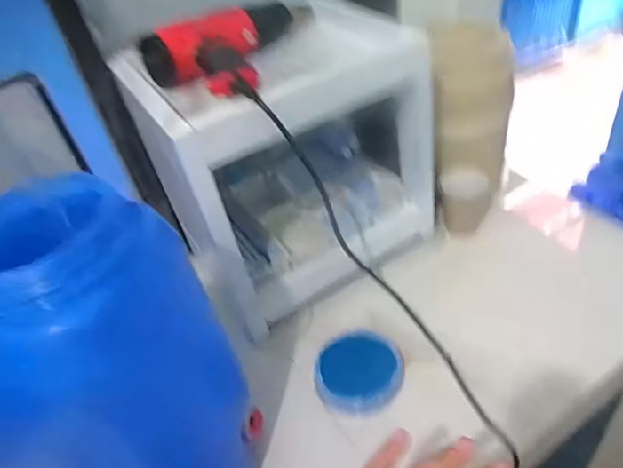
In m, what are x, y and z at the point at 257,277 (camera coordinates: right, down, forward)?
(-0.078, 0.065, 0.754)

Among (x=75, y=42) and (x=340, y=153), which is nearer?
(x=75, y=42)

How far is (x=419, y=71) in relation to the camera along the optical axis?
0.663 metres

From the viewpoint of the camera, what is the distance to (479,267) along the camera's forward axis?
0.882 meters

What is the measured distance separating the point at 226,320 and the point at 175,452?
24.7 cm

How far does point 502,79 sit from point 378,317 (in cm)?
44.0

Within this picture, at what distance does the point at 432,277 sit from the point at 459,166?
0.652 ft

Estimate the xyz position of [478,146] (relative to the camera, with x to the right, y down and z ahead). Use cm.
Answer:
(28.3, -14.7, 82.5)

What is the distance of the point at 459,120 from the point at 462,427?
479mm

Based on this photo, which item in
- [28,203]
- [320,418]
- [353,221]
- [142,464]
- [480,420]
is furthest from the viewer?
[353,221]

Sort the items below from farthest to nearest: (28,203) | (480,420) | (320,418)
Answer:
1. (320,418)
2. (480,420)
3. (28,203)

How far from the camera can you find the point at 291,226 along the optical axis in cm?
85.7

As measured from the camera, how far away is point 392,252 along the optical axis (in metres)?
0.821

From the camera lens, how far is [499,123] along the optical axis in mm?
831

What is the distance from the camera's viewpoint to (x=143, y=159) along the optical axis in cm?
80.2

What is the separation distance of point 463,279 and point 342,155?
0.310 meters

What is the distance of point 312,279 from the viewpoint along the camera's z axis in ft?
2.533

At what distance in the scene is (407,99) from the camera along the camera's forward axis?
68.7 cm

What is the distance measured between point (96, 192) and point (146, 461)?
264 mm

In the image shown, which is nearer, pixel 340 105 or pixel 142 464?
pixel 142 464

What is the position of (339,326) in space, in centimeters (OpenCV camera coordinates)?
(4.5, 14.1, 76.7)

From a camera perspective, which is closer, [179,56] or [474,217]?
[179,56]

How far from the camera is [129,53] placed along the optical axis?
0.730m
